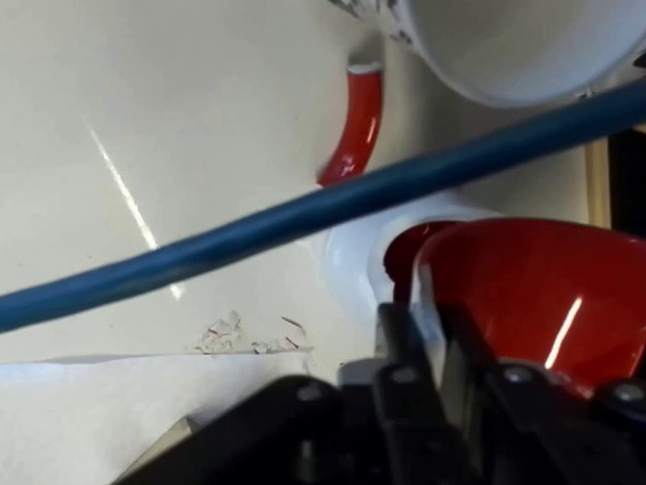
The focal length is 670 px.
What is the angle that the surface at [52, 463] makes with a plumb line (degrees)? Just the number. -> 90
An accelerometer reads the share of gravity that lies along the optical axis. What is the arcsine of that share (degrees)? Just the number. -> 53
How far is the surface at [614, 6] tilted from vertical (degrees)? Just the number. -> 17
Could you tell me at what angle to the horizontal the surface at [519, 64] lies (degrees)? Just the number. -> 82
